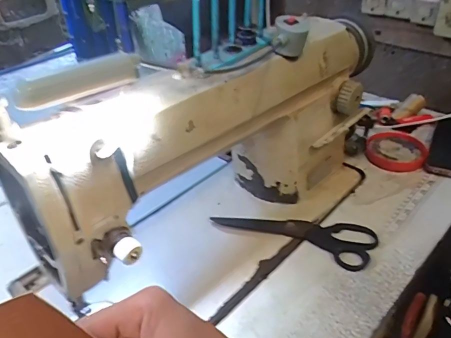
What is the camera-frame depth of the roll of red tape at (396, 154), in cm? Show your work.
Edge pixels: (365, 146), (427, 157)
Actual span parallel to the image plane ≈ 9.5 cm
Span in pixels = sqrt((427 - 365)^2 + (157 - 146)^2) = 63 px
Focal length ≈ 400 px
Distance from the camera = focal length * actual span / span in pixels = 400 * 9.5 / 63 = 60.3 cm
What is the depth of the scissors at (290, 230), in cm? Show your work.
Edge pixels: (213, 216), (363, 268)
Actual span parallel to the image plane ≈ 19.5 cm
Span in pixels = sqrt((363 - 213)^2 + (268 - 216)^2) = 159 px
Distance from the camera = focal length * actual span / span in pixels = 400 * 19.5 / 159 = 49.1 cm
